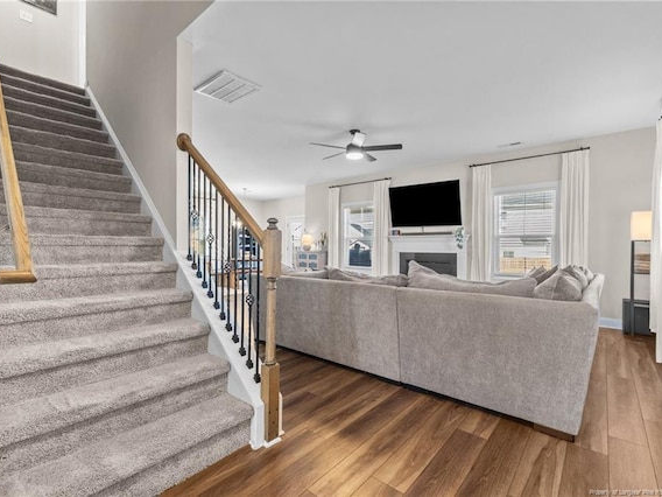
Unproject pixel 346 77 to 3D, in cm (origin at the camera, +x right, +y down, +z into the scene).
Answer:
(16, -162, 316)

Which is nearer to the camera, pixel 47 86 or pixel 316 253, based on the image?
pixel 47 86

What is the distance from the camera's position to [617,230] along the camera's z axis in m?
4.38

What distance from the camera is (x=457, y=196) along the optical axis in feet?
19.1

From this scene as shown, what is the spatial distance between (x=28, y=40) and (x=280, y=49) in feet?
14.5

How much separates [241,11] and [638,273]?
5.28 meters

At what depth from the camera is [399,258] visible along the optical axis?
6.62 meters

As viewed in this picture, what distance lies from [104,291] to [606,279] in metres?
5.72

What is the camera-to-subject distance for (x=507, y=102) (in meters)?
3.55

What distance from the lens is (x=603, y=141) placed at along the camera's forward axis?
4478mm

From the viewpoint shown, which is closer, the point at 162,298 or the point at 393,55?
the point at 162,298

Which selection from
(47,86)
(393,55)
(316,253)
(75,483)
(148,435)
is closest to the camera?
(75,483)

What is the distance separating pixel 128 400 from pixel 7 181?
1.05 m

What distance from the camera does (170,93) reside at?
2.70 meters

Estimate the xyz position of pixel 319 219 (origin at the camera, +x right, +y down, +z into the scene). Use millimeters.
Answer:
(-259, -709, 8287)

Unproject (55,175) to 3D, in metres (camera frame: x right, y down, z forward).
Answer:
(-2.22, -0.59, 2.77)

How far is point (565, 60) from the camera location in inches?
108

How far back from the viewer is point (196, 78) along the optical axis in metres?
3.26

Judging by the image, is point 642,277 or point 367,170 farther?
point 367,170

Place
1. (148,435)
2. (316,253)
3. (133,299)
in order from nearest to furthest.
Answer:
(148,435) < (133,299) < (316,253)

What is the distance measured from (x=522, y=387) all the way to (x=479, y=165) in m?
4.43

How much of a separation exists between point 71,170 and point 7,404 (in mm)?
2042

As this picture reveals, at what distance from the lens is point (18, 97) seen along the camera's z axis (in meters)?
3.41
